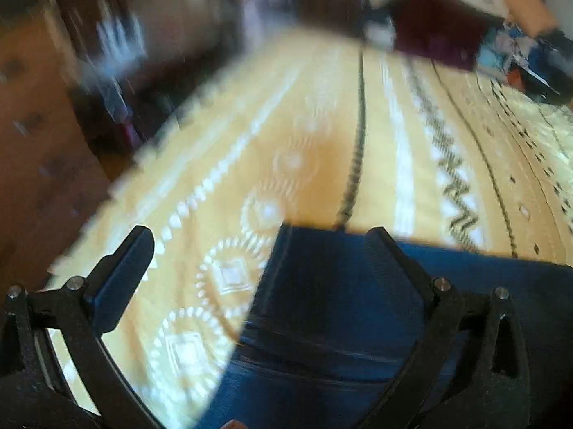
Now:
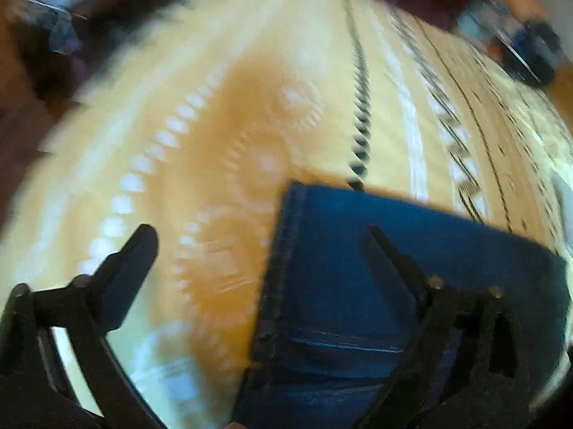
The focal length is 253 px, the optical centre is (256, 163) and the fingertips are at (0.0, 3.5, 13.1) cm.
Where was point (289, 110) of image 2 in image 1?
[294, 171]
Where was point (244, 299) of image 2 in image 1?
[241, 300]
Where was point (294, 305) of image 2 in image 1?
[278, 308]
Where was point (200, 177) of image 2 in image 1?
[221, 219]
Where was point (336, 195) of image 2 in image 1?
[321, 234]
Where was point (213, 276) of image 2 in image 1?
[221, 283]
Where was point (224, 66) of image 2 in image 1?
[245, 138]
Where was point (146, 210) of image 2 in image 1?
[182, 239]
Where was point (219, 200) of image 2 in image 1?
[233, 235]
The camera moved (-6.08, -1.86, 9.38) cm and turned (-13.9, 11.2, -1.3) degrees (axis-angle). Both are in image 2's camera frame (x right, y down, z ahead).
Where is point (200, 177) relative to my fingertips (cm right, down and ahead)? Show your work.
Same point in image 1: (221, 219)
Lens distortion: small
Without the rotation = (221, 219) rotated by (13.9, -11.2, 1.3) degrees = (169, 156)
Parallax in x = 169 − 200 = -31 px
Pixels from centre = 169 − 256 = -87 px
Depth = (focal length × move right − pixels from centre × move ahead) / parallax = (253 × (-6.08) − (-87) × 9.38) / (-31) = (-1538.24 − (-816.06)) / (-31) = -722.18 / (-31) = 23.3 cm
Right of the camera ≈ -5.3 cm
Down from the camera ≈ 1.4 cm
From the fingertips = (right, down, depth) − fingertips = (-5.3, 1.4, 23.3) − (0.0, 3.5, 13.1) = (-5.3, -2.1, 10.2) cm
Between the fingers? no
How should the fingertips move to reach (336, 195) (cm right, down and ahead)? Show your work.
Same point in image 1: (321, 234)
Lens distortion: small
Without the rotation = (321, 234) rotated by (13.9, -11.2, 1.3) degrees = (268, 170)
Parallax in x = 268 − 336 = -68 px
Pixels from centre = 268 − 256 = 12 px
Depth = (focal length × move right − pixels from centre × move ahead) / parallax = (253 × (-6.08) − 12 × 9.38) / (-68) = (-1538.24 − 112.56) / (-68) = -1650.8 / (-68) = 24.3 cm
Right of the camera ≈ 7.9 cm
Down from the camera ≈ 3.3 cm
From the fingertips = (right, down, depth) − fingertips = (7.9, 3.3, 24.3) − (0.0, 3.5, 13.1) = (7.9, -0.2, 11.2) cm
Between the fingers? no
